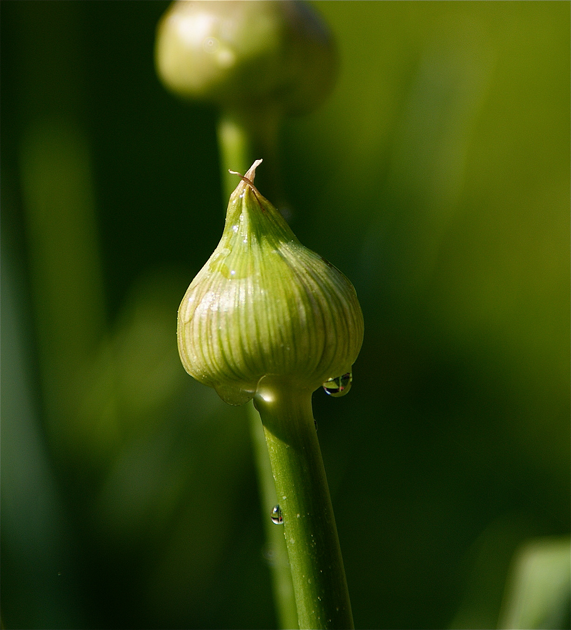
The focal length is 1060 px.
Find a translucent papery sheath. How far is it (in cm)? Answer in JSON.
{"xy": [266, 307], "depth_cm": 13.4}
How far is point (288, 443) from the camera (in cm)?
13.7
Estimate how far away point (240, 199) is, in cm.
14.1
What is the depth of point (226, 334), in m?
0.135
